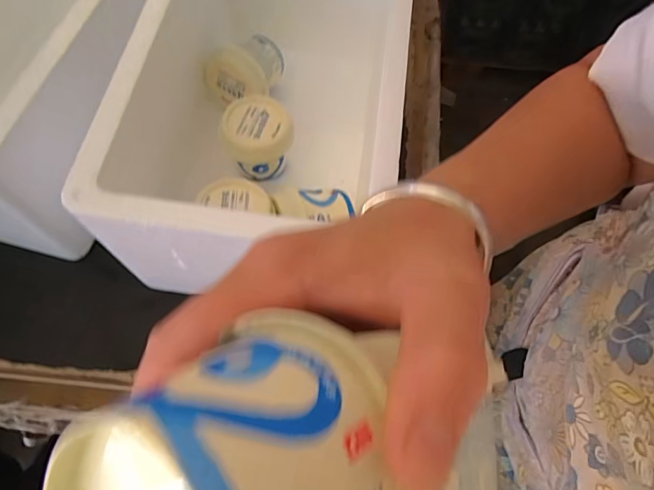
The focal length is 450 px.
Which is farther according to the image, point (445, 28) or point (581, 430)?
point (445, 28)

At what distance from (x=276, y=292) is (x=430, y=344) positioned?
0.052m

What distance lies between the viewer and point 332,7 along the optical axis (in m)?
0.486

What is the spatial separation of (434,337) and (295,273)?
5.0cm

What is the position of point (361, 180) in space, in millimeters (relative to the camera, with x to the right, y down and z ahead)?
(51, -94, 656)

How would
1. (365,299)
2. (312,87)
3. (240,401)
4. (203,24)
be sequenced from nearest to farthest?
(240,401), (365,299), (203,24), (312,87)

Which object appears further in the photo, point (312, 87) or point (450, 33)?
point (450, 33)

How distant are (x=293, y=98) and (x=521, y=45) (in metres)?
1.148

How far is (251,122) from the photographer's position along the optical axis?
42.3cm

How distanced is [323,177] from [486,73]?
112.0cm

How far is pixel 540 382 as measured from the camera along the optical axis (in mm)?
323

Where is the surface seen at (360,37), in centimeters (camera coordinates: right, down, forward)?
(3.8, -23.9, 51.4)

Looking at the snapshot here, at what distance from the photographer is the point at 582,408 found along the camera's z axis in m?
0.243

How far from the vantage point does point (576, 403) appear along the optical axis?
0.811 feet

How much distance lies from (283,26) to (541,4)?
1119 millimetres

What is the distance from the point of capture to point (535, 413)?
0.318 m

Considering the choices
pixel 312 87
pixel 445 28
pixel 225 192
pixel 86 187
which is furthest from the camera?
pixel 445 28

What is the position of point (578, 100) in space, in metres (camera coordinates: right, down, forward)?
(0.143, -0.082, 0.254)

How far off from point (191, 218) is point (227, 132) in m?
0.149

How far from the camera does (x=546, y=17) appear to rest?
1327 millimetres

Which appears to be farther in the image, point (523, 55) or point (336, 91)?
point (523, 55)

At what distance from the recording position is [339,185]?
0.661m

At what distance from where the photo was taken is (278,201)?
39.8 centimetres
